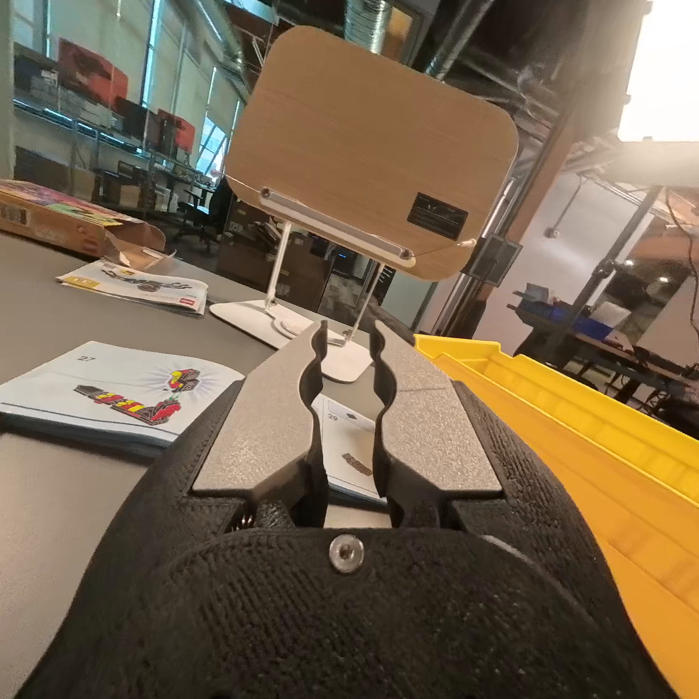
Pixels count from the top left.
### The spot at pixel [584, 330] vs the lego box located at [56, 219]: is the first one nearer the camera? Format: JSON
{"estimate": false}

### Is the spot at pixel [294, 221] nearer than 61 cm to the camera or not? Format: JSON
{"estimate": true}

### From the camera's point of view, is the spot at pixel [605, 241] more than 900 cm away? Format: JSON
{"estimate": false}

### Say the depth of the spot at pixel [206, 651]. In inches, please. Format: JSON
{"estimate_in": 1.6}

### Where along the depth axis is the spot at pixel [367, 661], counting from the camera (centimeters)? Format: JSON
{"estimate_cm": 3.9}

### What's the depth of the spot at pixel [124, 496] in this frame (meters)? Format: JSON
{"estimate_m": 0.149}

